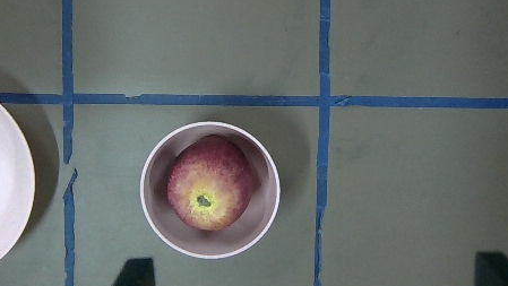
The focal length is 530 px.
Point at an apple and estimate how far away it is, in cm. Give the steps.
Location: (209, 183)
Edge pixels: (178, 216), (242, 152)
Apparent size = √((242 − 178)² + (216 − 152)²) = 91 px
Actual size ≈ 7.5 cm
Depth = focal length × actual size / apparent size = 530 × 7.5 / 91 = 43.7 cm
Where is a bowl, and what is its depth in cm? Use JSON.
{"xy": [249, 230], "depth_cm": 47.5}
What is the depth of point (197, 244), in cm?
46.8
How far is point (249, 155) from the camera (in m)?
0.484
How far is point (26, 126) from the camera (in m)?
0.500
